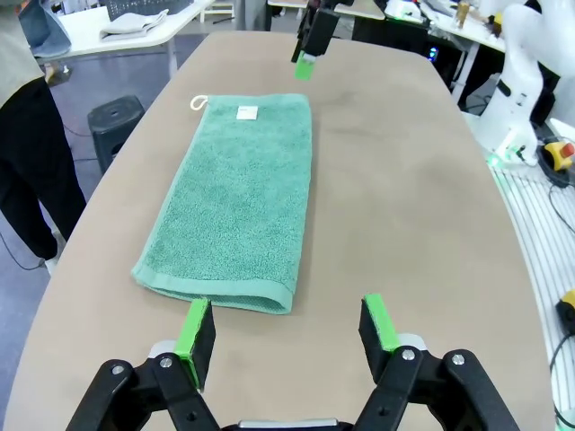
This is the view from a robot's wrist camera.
- Camera-to-pixel [409, 239] range, in m? Tell me briefly.
- Maybe 0.376 m.
- Along the viewing direction, how far away is pixel [227, 187], in m? Tell me briefly.
- 0.407 m.
- How much distance separates the camera from pixel [46, 356], in m? Tell me briefly.
- 0.252 m or so.
- Tell me the distance from the camera to pixel [243, 83]. Use m. Answer in a sentence.
- It's about 0.580 m away.
- From where the camera is, is pixel [109, 375] the more distant one compared to pixel [116, 71]? True or false?
- false
- need distance pixel [227, 187] to pixel [537, 379]
Use m. Tell me briefly.
- Best guess: 0.452 m.
